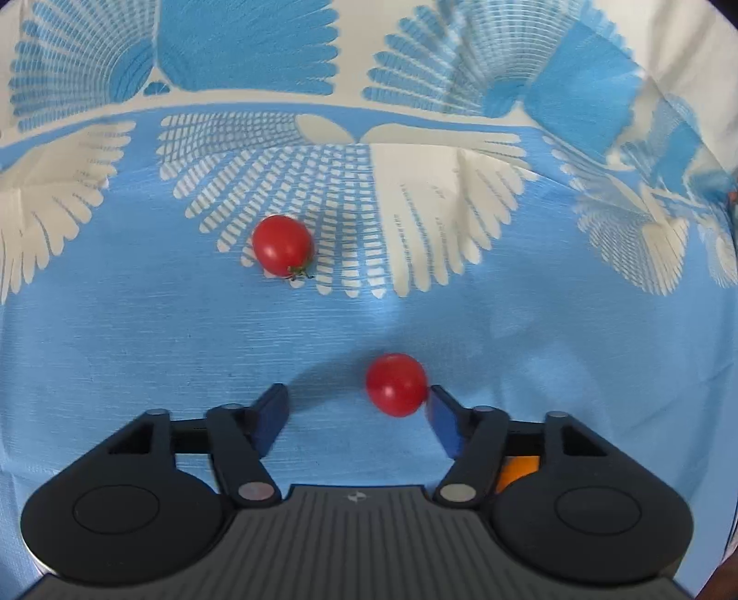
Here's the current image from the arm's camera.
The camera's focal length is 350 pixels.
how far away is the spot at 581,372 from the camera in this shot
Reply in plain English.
From the lens, the spot at 581,372 is about 19.2 cm away.

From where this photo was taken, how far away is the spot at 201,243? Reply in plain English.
The spot at 201,243 lies at roughly 17.7 cm from the camera.

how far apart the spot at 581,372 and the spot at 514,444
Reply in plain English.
distance from the spot at 581,372 to the spot at 514,444 is roughly 14.7 cm

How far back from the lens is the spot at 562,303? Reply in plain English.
The estimated depth of the spot at 562,303 from the camera is 20.6 cm.

